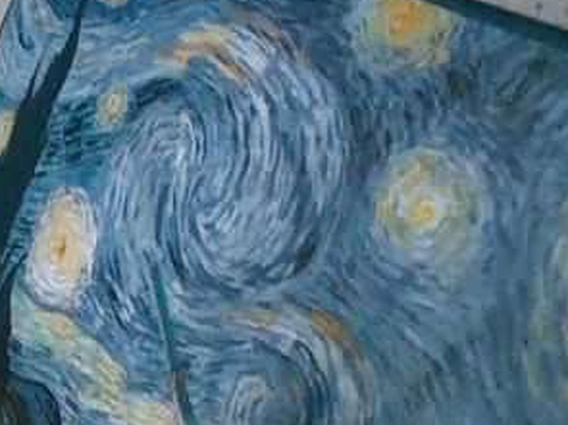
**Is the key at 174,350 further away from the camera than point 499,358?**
yes

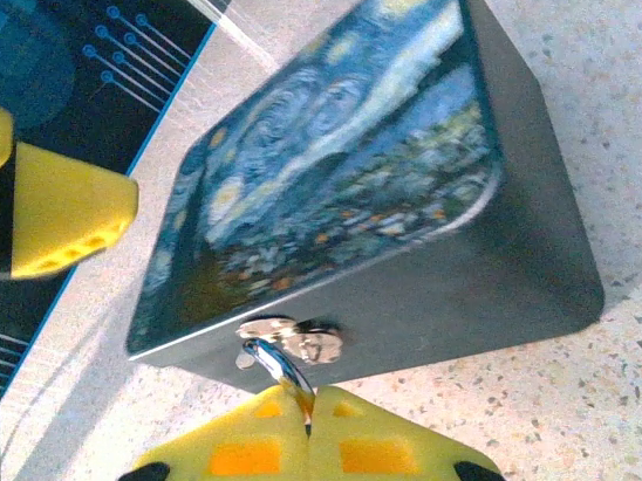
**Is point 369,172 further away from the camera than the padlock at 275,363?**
yes

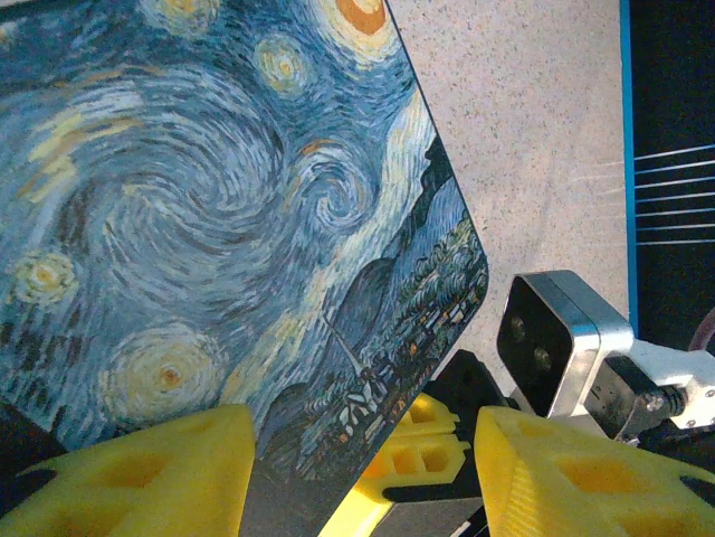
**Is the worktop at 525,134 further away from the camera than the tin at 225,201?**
yes

